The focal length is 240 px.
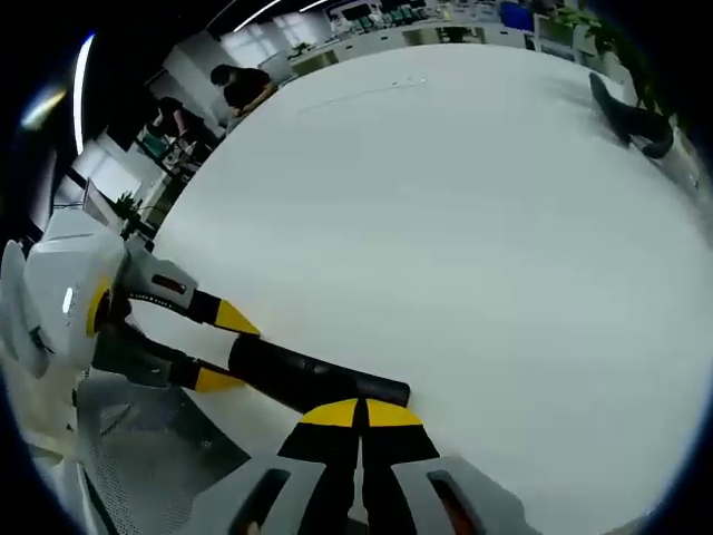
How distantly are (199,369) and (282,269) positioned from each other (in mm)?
119

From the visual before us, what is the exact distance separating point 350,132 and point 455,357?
1.028 feet

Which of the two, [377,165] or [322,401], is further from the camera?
[377,165]

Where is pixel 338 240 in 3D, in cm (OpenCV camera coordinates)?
(-1.7, -4.0, 20.3)

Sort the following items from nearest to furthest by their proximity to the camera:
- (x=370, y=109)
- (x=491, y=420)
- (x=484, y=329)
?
(x=491, y=420)
(x=484, y=329)
(x=370, y=109)

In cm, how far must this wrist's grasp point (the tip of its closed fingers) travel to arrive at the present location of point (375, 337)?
3.5

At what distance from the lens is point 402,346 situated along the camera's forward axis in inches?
5.73

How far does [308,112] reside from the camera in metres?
0.400

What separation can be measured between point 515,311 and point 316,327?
0.141 metres

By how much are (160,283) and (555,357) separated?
264 millimetres

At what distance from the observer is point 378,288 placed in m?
0.169

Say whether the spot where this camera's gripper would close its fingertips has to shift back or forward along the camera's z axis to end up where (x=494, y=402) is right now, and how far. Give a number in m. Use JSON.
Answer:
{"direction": "back", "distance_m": 0.019}

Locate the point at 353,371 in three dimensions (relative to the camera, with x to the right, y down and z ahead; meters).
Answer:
(-0.003, 0.054, 0.142)

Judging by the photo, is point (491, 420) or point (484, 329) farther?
point (484, 329)

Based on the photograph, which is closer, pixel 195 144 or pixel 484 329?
pixel 484 329

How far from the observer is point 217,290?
248 mm

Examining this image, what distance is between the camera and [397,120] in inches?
10.13

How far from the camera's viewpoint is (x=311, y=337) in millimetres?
173

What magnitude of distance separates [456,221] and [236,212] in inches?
11.88

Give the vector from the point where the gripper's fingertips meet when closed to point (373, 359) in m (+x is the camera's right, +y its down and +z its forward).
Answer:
(-0.001, -0.007, 0.021)

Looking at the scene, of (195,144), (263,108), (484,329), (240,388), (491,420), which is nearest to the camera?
(491,420)

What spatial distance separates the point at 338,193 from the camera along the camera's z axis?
231 mm

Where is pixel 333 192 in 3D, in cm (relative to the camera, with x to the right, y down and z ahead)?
(-2.6, -9.9, 23.4)

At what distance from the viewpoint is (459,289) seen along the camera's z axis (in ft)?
0.478

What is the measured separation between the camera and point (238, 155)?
17.55 inches

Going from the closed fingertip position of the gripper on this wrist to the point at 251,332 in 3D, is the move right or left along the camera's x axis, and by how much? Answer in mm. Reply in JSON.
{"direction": "left", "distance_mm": 102}

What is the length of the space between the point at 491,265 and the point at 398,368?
0.094m
